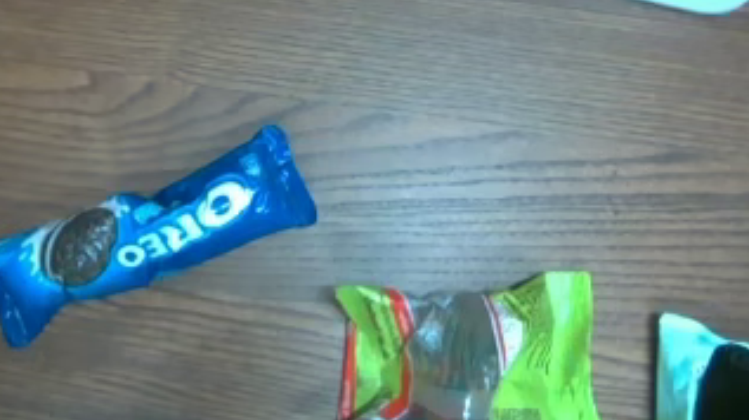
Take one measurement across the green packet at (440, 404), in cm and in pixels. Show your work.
True span ≈ 13.8 cm
Edges: (341, 404), (594, 404)
Apparent span = 594 - 341 = 253 px
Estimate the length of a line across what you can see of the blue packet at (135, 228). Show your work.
True span ≈ 5.1 cm
Edges: (121, 194), (155, 276)
Apparent span = √((155 - 121)² + (276 - 194)²) = 89 px
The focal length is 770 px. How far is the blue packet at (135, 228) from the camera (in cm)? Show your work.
Depth = focal length × true span / apparent span = 770 × 5.1 / 89 = 44.1 cm
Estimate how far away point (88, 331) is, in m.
0.445
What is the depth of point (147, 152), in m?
0.466
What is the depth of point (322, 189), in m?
0.462
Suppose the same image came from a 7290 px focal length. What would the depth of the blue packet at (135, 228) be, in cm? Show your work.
Depth = focal length × true span / apparent span = 7290 × 5.1 / 89 = 417.7 cm
